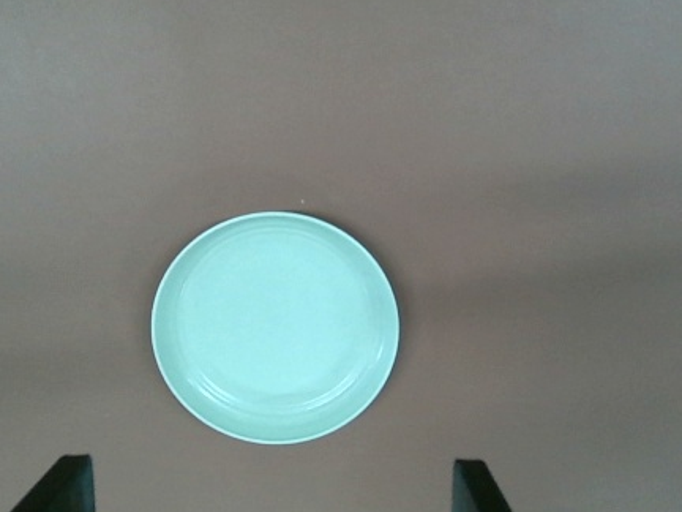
- From this vantage point, how far off is the spot at pixel [122, 139]? Roughly is fine.
- The spot at pixel [122, 139] appears at a camera distance of 47 cm.
- At what distance from the camera does the spot at pixel [641, 387] appear? Roughly is fine.
- The distance between the camera and the spot at pixel [641, 387] comes out to 53 cm.
- What is the true 3D distance from the spot at pixel [122, 139] to the spot at pixel [289, 195]? Roughly is fine.
- The spot at pixel [289, 195] lies at a distance from the spot at pixel [122, 139] of about 14 cm.
- Which is closer: the spot at pixel [567, 430], the spot at pixel [524, 97]?
- Looking at the spot at pixel [567, 430] and the spot at pixel [524, 97], the camera sits closer to the spot at pixel [524, 97].
